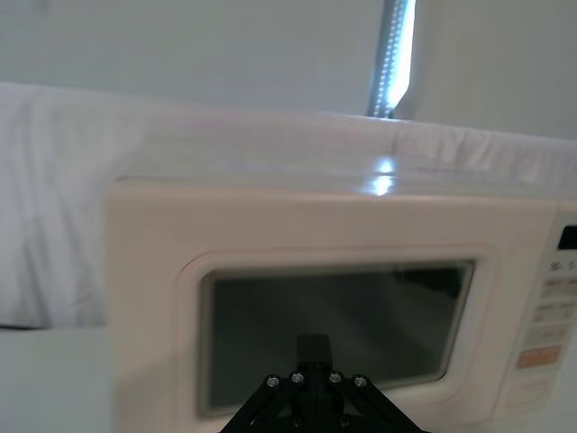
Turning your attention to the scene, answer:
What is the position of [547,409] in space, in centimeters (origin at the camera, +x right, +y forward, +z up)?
(28.9, 40.0, -21.8)

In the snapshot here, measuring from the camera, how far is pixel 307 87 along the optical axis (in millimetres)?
777

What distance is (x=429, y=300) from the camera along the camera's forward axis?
0.972ft

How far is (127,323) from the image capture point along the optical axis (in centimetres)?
21.4

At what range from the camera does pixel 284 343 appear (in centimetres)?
26.3

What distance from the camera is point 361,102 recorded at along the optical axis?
81.3 cm

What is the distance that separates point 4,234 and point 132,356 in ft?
1.246

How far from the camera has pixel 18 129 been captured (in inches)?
17.53

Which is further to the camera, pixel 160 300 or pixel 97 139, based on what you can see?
pixel 97 139

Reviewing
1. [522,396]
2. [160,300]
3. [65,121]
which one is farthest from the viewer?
[65,121]

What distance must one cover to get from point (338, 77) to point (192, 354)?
698mm

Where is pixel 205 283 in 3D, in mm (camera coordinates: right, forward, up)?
(-54, 223, -42)

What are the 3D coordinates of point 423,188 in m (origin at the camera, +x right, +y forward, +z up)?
(0.104, 0.281, 0.022)

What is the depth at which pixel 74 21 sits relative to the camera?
24.93 inches

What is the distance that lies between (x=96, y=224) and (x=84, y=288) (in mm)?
101

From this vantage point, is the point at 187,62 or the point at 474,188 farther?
the point at 187,62

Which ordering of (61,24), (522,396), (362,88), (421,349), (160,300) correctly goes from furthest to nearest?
1. (362,88)
2. (61,24)
3. (522,396)
4. (421,349)
5. (160,300)

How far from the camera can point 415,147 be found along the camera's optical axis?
61.0 centimetres

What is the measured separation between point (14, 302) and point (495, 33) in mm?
1047

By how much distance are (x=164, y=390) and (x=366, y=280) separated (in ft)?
0.524

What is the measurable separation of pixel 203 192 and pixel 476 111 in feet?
2.803

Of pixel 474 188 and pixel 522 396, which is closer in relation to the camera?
pixel 474 188

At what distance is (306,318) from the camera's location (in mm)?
262
